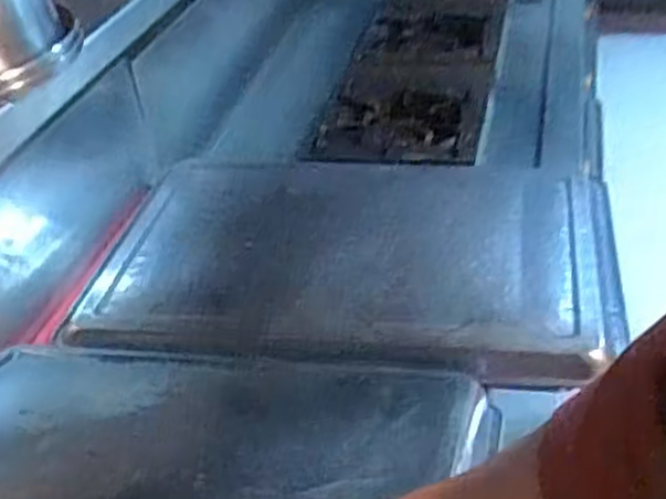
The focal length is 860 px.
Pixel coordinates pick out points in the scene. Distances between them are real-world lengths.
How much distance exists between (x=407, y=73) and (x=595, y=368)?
0.851m

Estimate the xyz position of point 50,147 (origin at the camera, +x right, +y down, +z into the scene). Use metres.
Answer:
(-0.420, -0.151, 1.288)

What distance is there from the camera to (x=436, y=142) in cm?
147.2

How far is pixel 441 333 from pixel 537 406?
0.134 metres

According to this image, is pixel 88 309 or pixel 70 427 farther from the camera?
pixel 88 309

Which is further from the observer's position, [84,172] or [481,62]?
[481,62]

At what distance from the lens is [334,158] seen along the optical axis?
4.534ft

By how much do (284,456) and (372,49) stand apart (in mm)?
992

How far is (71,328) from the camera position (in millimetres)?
1072

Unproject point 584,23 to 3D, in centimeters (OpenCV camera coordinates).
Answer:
(67.1, -60.2, 229.1)

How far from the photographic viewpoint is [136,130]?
1465mm

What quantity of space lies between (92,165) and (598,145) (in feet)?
3.938

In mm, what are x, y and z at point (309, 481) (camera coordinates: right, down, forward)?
(-23, 233, 855)

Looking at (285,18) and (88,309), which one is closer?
(88,309)

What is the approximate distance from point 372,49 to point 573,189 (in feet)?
1.967

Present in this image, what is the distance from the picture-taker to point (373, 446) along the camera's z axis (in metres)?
0.873

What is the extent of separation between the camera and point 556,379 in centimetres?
92.7

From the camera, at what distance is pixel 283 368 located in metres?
0.925

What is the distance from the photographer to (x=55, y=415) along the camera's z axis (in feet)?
2.848

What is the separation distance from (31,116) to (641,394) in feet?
3.254

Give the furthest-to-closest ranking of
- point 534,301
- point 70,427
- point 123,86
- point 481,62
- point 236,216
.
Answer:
point 481,62 > point 123,86 > point 236,216 > point 534,301 > point 70,427

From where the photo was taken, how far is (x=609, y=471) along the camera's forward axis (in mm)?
365

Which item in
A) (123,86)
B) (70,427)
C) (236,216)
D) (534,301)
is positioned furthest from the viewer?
(123,86)
